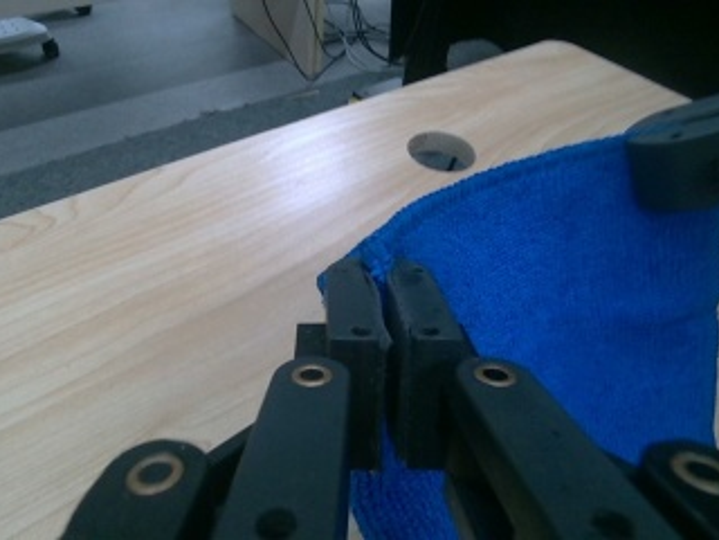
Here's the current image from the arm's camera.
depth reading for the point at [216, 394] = 21.6 cm.
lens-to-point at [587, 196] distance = 13.7 cm.
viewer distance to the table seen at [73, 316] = 23.3 cm.
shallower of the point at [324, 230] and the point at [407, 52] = The point at [324, 230].
